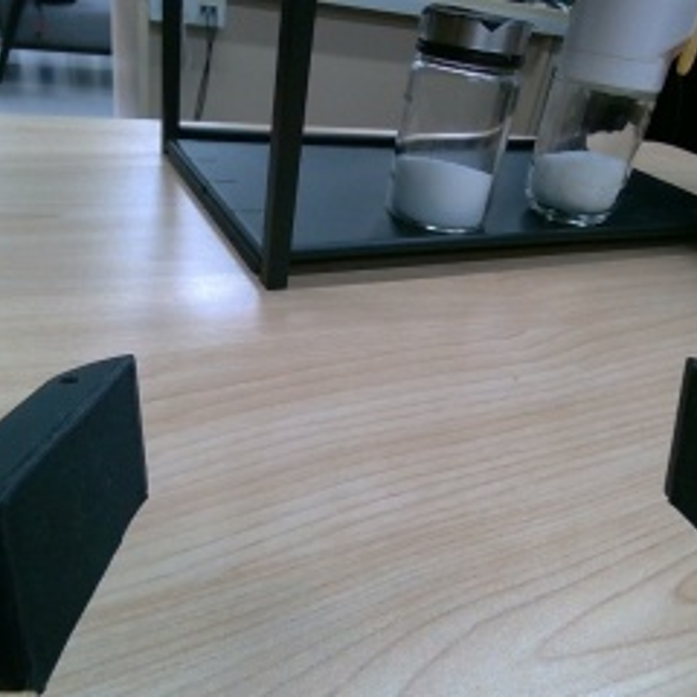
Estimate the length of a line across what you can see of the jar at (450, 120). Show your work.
Actual size ≈ 5.4 cm
Edges: (404, 111), (506, 132)
Apparent size = √((506 − 404)² + (132 − 111)²) = 104 px
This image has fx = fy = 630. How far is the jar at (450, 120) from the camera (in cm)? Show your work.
Depth = focal length × actual size ÷ apparent size = 630 × 5.4 ÷ 104 = 32.7 cm
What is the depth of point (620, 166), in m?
0.370
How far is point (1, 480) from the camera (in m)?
0.063
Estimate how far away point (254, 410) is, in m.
0.209
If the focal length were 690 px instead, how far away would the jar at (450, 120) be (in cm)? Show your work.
Depth = focal length × actual size ÷ apparent size = 690 × 5.4 ÷ 104 = 35.8 cm
